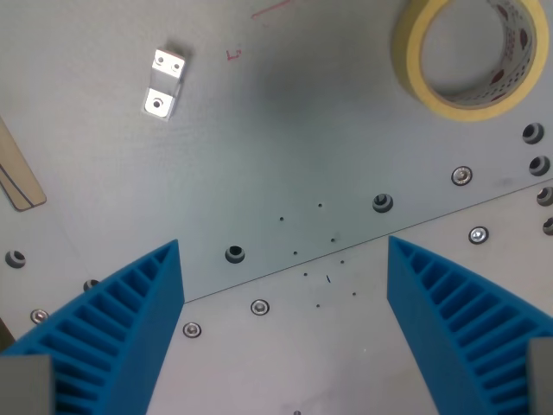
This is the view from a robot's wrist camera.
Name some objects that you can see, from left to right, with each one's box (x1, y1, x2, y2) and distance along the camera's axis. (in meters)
brown wooden strip: [0, 118, 46, 211]; 0.439 m
silver metal bracket: [143, 49, 186, 120]; 0.379 m
yellow masking tape roll: [392, 0, 549, 122]; 0.374 m

